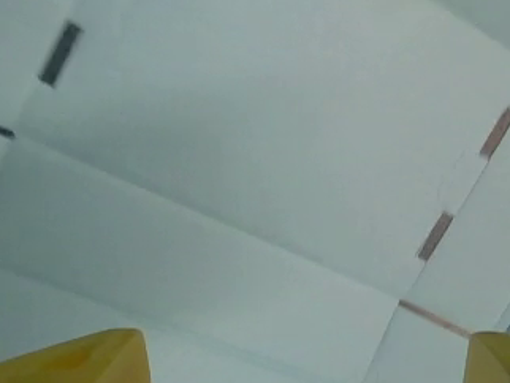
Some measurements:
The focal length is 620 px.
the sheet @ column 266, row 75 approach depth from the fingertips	122 mm
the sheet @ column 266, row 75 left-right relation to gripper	Left
